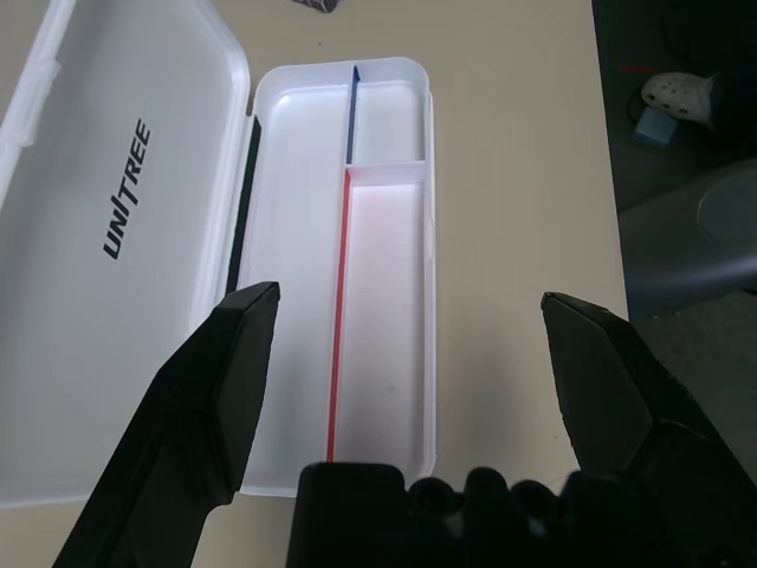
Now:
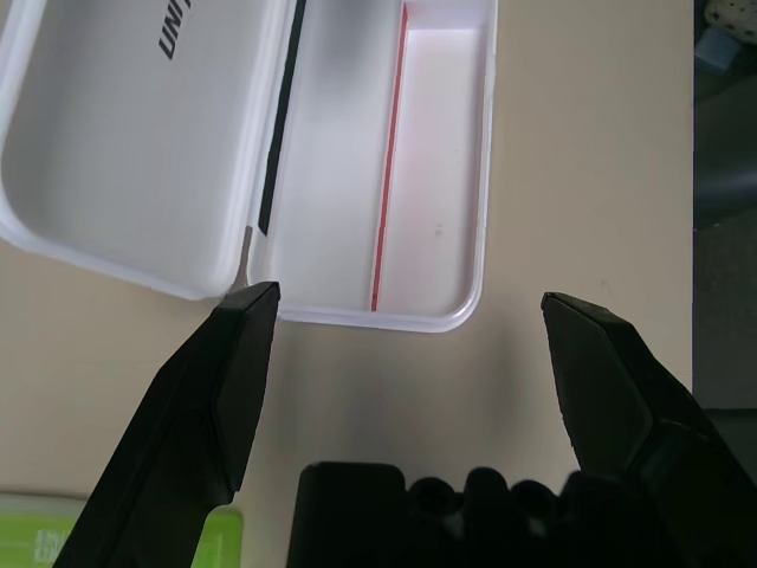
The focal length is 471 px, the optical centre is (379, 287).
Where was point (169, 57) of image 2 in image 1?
[115, 257]
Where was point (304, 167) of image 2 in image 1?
hidden
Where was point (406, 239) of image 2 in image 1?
[359, 396]
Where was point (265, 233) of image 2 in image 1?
hidden
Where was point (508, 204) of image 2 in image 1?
[456, 353]
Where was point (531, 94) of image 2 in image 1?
[470, 241]
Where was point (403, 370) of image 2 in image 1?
hidden
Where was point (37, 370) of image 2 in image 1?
out of view
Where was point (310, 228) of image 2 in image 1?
hidden
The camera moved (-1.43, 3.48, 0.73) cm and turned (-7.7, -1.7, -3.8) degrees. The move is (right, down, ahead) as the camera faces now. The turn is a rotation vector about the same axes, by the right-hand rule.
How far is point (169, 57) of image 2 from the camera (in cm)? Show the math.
Same point in image 1: (115, 257)
Lens distortion: small
Without the rotation = (115, 257) rotated by (7.7, 1.7, 3.8) degrees = (133, 176)
Parallax in y = 176 - 57 = 119 px
Pixels from centre = 176 - 287 = -111 px
Depth = (focal length * move down - pixels from centre * move ahead) / parallax = (471 * 3.48 - (-111) * 0.73) / 119 = (1639.08 - (-81.03)) / 119 = 1720.11 / 119 = 14.5 cm
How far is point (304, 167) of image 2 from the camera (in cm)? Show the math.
Same point in image 1: hidden, so can't triangulate
Depth ~ 18.5 cm
